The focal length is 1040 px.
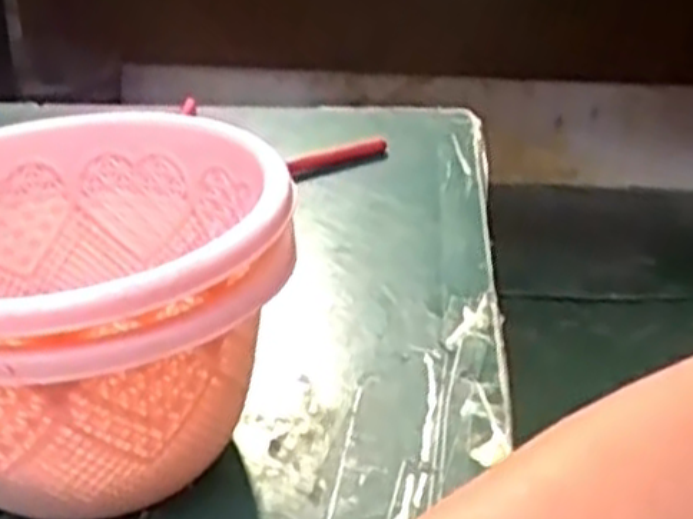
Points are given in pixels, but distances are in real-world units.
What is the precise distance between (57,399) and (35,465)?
30mm

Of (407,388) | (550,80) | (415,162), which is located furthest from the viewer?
(550,80)

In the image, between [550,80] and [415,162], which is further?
[550,80]

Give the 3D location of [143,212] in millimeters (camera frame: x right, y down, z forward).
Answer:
(-78, -18, 399)

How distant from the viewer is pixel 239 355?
12.98 inches

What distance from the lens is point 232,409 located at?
34.4 cm

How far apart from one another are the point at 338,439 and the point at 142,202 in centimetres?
11.8

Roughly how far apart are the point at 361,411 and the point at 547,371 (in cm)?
134.0

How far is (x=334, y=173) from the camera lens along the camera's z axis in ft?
1.926

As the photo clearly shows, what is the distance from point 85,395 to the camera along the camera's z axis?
0.294 metres

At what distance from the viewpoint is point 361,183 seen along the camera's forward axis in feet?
1.899

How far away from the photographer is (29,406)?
0.963ft

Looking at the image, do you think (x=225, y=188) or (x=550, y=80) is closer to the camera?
(x=225, y=188)

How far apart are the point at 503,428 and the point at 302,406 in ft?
0.250

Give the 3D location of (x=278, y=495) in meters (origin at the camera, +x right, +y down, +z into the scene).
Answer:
(-0.024, 0.082, 0.358)

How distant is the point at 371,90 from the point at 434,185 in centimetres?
163.6

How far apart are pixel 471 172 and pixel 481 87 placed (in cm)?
160.0

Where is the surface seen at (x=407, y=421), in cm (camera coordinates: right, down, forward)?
(2.3, 6.2, 39.7)

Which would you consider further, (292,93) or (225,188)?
(292,93)

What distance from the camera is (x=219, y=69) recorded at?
214.9cm

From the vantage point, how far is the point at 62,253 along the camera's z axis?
0.404m

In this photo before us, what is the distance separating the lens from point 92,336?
281 mm

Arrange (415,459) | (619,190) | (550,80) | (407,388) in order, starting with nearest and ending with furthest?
1. (415,459)
2. (407,388)
3. (550,80)
4. (619,190)
